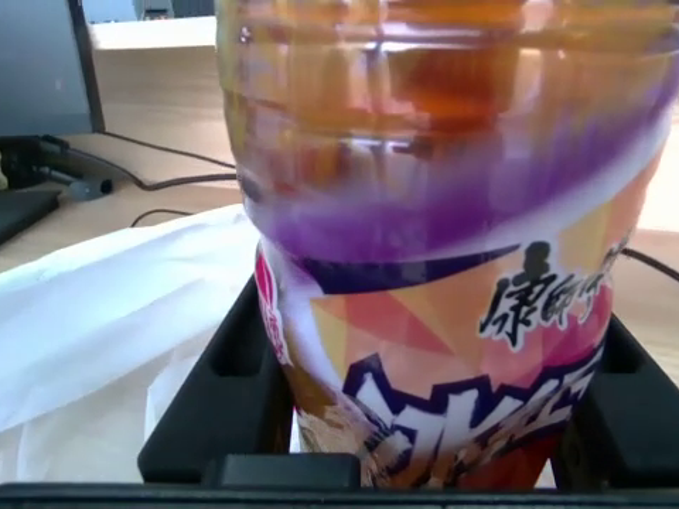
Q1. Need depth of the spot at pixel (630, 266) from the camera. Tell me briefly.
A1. About 33.0 cm from the camera.

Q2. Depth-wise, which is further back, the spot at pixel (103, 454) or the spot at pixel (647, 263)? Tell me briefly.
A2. That's the spot at pixel (647, 263).

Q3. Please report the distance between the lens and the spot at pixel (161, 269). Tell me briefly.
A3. I'd estimate 22.8 cm.

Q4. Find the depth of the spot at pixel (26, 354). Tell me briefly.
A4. The depth is 21.2 cm.

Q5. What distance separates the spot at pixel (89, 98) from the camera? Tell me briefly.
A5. The depth is 38.2 cm.

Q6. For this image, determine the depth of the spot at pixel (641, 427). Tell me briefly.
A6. The depth is 6.4 cm.

